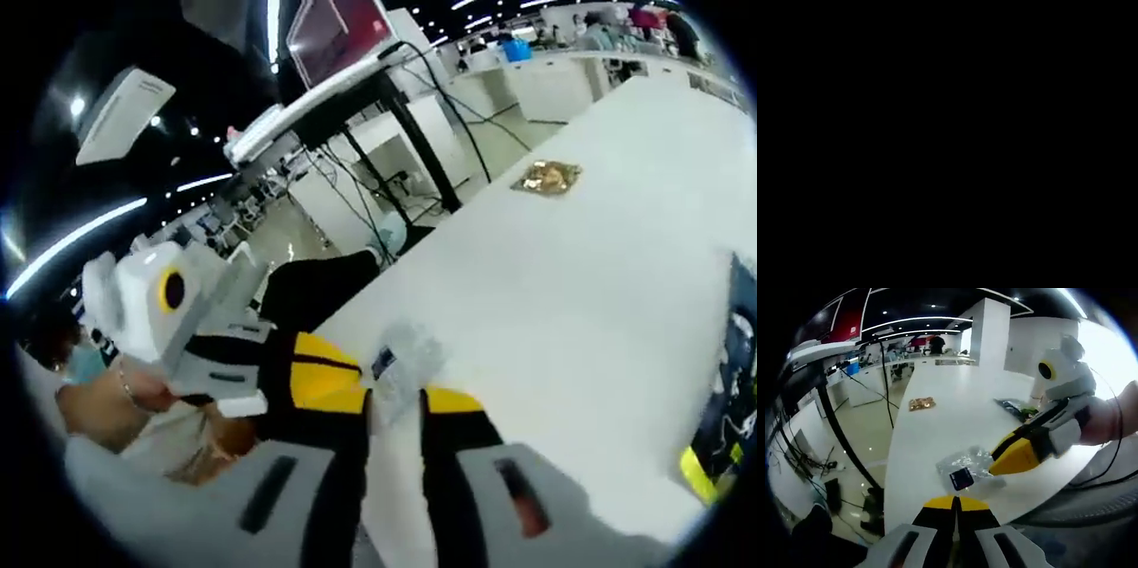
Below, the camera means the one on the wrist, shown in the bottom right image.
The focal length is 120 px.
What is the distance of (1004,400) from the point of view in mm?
333

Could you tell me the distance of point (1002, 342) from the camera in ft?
6.691

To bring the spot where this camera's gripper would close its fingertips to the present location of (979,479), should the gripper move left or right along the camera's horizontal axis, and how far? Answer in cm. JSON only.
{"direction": "right", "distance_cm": 2.8}

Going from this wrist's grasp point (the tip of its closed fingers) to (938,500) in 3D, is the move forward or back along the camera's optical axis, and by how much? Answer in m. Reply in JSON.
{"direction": "back", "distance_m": 0.030}

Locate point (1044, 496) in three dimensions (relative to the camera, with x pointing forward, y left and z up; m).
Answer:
(0.116, -0.112, -0.072)

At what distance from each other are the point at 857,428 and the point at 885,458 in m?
0.936

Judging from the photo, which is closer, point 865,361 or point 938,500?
point 938,500

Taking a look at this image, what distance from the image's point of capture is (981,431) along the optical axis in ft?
0.701

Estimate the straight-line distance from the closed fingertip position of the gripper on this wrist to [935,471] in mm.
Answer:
35

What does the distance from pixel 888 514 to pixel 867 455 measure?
1329mm

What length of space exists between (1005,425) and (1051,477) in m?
0.133

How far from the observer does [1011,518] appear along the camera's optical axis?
0.102m

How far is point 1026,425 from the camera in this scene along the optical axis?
0.134 meters

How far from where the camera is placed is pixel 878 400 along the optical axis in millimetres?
2146

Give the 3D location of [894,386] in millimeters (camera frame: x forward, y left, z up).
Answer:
(2864, 1733, 1488)

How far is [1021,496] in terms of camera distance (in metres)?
0.121

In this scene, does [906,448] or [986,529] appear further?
[906,448]

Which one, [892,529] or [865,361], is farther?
[865,361]

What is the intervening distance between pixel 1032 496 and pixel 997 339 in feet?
10.159

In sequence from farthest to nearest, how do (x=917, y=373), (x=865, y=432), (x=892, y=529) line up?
(x=865, y=432) → (x=917, y=373) → (x=892, y=529)

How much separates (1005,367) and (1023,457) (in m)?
3.767

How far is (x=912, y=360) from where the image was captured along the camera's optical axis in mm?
1865

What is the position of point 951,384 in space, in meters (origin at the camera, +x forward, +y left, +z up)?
(0.432, 0.021, 0.209)

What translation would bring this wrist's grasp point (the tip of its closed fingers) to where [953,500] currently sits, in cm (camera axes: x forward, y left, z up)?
(-2.7, 0.1, -0.1)

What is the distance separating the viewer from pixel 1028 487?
129mm

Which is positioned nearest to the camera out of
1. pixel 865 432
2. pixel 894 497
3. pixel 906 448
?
pixel 894 497

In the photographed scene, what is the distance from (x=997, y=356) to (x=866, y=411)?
10.014ft
